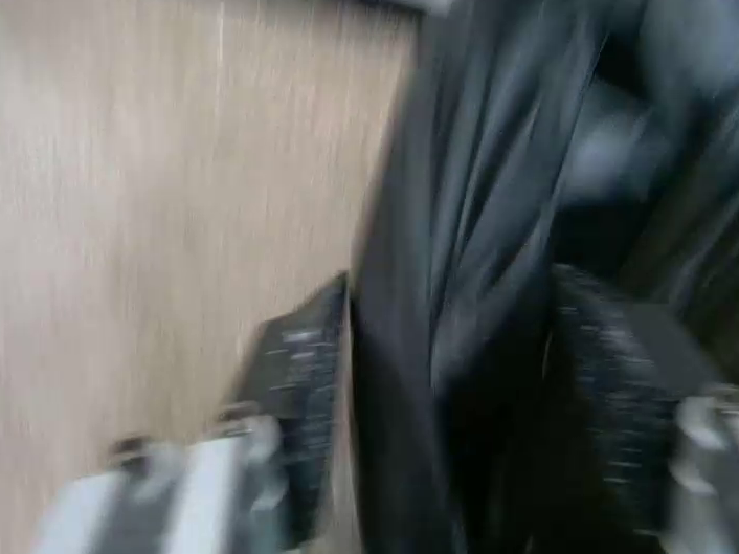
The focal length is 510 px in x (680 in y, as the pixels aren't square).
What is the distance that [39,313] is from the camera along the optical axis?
37.3 cm

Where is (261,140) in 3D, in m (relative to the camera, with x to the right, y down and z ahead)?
(-0.092, -0.088, 0.447)

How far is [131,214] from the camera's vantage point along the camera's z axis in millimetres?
407

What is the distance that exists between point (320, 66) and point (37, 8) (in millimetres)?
235

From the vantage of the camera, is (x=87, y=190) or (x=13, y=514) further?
(x=87, y=190)

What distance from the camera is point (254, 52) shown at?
474mm

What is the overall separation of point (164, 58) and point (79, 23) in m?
0.07

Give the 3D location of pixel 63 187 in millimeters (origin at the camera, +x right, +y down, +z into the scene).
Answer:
(-229, -51, 404)

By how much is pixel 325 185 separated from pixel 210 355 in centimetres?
14.1

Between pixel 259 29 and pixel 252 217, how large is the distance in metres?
0.15

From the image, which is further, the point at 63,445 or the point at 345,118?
the point at 345,118

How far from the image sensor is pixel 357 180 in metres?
0.45

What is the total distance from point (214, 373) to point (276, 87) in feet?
0.66

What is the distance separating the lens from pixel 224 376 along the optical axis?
0.38 m

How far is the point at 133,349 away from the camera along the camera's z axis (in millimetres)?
376

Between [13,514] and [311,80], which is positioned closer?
[13,514]

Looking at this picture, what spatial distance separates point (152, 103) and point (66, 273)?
0.12 meters

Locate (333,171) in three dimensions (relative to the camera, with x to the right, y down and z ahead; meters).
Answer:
(-0.031, -0.069, 0.450)

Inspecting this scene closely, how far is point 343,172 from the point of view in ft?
1.48

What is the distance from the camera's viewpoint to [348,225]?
0.44 metres

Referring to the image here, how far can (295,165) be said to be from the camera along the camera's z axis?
44.5 cm
